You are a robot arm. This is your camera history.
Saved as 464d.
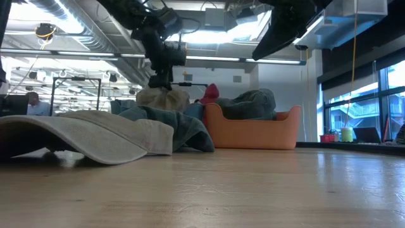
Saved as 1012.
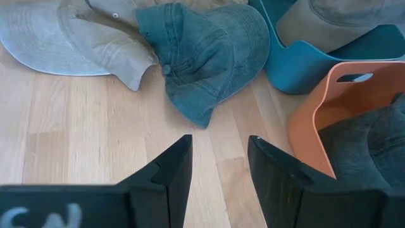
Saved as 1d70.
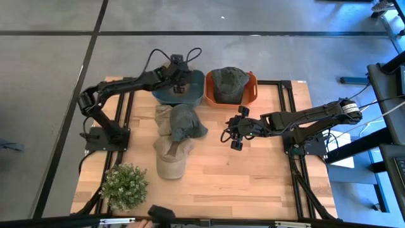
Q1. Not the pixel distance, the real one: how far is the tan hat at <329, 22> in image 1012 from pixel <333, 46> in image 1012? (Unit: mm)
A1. 46

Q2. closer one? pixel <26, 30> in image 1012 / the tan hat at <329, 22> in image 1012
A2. pixel <26, 30> in image 1012

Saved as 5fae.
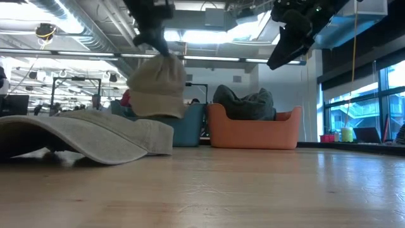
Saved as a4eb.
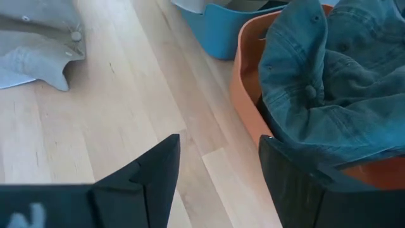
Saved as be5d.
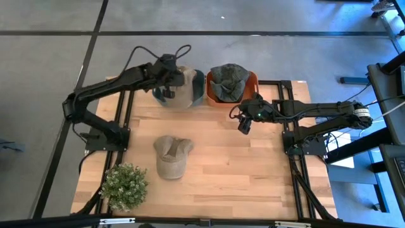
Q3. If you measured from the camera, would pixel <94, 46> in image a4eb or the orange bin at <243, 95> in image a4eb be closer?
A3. orange bin at <243, 95> in image a4eb

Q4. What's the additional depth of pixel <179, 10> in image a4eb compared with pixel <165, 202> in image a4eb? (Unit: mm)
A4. 324

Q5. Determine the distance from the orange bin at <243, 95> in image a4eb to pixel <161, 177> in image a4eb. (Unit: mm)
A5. 215

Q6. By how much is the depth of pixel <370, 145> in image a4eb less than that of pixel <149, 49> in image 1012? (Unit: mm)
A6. 137

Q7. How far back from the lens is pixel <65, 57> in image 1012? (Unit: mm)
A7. 287

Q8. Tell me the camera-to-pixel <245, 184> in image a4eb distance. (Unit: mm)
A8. 288

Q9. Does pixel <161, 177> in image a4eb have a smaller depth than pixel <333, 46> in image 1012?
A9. Yes

